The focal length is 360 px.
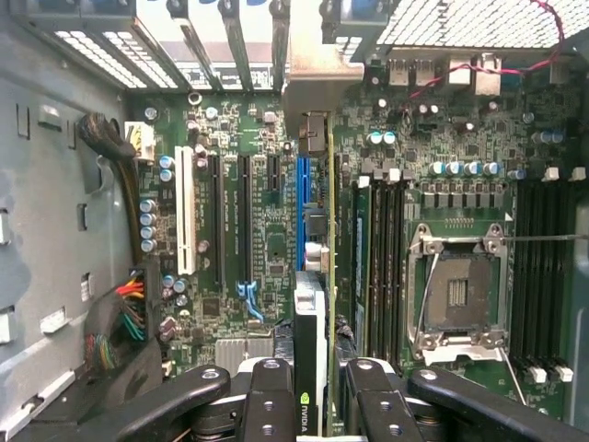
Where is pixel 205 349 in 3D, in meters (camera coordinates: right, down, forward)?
(-0.064, 0.091, 0.264)

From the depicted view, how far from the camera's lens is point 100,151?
0.192 meters

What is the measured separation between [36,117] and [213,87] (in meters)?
0.111

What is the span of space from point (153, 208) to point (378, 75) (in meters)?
0.181

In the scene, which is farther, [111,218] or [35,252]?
[111,218]

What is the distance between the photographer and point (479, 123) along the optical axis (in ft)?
0.854

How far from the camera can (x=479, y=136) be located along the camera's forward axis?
10.29 inches

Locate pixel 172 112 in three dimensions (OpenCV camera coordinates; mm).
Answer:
(-84, -78, 250)

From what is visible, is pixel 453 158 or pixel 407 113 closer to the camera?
pixel 407 113

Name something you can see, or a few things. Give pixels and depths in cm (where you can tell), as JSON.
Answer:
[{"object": "open processor socket", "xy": [458, 290], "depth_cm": 26.9}, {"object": "gpu", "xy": [311, 313]}]

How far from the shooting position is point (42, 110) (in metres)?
0.161

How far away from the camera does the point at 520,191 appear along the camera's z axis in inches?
10.32

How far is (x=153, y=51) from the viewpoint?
17.8cm

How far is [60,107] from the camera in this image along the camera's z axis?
174mm

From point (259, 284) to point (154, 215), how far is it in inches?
3.52

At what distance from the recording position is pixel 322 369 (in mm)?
128

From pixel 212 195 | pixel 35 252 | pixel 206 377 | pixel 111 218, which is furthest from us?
pixel 212 195

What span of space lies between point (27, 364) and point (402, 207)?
0.228 m
